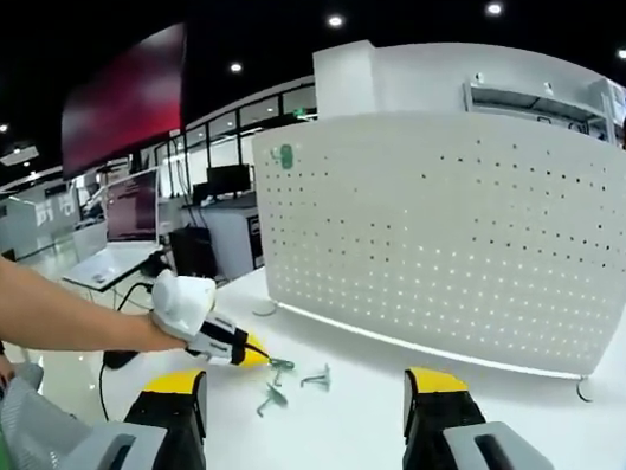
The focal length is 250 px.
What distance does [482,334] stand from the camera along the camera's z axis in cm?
29.9

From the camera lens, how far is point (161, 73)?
0.463 meters

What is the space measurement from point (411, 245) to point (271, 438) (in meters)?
0.323

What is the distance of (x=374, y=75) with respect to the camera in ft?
7.455

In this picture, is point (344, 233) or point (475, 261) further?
point (344, 233)

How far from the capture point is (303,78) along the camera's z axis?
3402 mm

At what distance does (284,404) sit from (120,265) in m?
0.584

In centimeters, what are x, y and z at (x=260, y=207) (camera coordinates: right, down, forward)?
(-10.5, -5.6, 50.1)

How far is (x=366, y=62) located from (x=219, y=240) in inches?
97.67

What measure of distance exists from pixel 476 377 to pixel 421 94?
9.107 ft

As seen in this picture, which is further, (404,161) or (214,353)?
(404,161)

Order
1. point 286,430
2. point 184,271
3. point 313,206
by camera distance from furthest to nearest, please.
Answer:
point 184,271, point 313,206, point 286,430

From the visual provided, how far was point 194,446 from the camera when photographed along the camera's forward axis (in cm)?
5.6

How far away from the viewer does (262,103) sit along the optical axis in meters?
3.978

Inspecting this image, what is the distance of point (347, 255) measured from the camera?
1.347 feet

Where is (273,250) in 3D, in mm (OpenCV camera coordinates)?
(-80, 31, 508)

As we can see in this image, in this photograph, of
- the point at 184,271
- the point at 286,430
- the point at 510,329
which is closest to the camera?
the point at 286,430

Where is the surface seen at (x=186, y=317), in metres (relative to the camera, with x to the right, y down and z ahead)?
(-0.146, 0.093, 0.250)

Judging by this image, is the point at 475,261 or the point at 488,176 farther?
the point at 475,261

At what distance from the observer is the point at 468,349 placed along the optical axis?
317mm

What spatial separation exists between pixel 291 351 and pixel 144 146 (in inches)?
24.62

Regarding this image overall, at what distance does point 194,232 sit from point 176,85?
7.215ft

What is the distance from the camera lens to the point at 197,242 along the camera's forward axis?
7.786 feet
